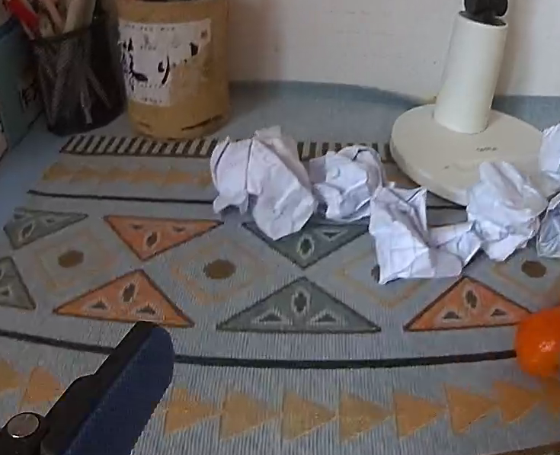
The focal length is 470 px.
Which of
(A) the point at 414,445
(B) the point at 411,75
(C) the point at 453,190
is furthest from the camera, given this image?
(B) the point at 411,75

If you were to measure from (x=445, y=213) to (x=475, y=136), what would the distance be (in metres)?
0.099

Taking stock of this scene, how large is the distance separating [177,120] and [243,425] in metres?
0.258

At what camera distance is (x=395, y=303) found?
25.8 centimetres

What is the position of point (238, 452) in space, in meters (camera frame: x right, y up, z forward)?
(-0.022, -0.100, 0.192)

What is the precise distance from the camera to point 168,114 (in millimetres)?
372

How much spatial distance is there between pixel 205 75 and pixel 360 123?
0.146 metres

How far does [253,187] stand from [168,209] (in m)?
0.076

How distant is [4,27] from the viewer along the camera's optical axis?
33.5 centimetres

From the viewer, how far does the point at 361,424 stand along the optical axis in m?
0.202

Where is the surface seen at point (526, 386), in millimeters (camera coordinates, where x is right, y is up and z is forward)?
(123, -85, 209)

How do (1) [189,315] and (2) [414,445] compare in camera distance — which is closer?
(2) [414,445]

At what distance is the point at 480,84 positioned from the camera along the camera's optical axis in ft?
1.145

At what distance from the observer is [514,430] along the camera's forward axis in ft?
0.622

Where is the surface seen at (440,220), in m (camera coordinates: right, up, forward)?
(0.112, 0.004, 0.313)

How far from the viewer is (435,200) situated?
1.084 feet

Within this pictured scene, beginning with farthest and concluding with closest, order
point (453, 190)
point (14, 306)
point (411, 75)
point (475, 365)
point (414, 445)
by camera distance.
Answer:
1. point (411, 75)
2. point (453, 190)
3. point (14, 306)
4. point (475, 365)
5. point (414, 445)

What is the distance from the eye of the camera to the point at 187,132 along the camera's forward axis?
387 millimetres

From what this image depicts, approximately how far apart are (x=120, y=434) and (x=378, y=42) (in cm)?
41.3

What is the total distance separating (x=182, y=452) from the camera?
0.629ft

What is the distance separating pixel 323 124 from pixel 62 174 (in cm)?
23.2

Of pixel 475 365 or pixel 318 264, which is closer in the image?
pixel 475 365

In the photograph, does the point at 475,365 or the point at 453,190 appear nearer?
the point at 475,365
